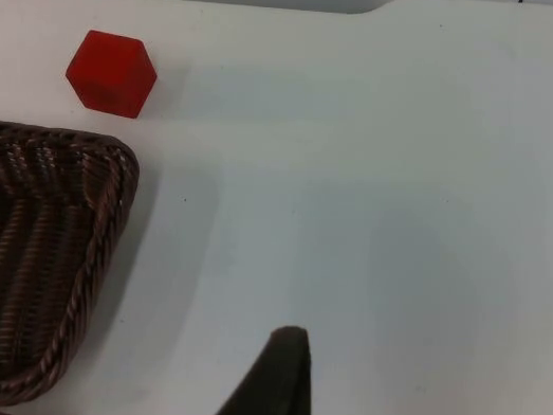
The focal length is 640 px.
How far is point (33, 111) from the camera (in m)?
0.572
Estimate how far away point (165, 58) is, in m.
0.598
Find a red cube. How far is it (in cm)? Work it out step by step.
Position in the image: (111, 75)
Edge pixels: (70, 64), (153, 83)
Apparent size = sqrt((153 - 70)**2 + (83 - 64)**2) = 85 px
Actual size ~ 7.0 cm
Depth = focal length * actual size / apparent size = 640 * 7.0 / 85 = 52.7 cm
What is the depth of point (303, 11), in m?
0.624
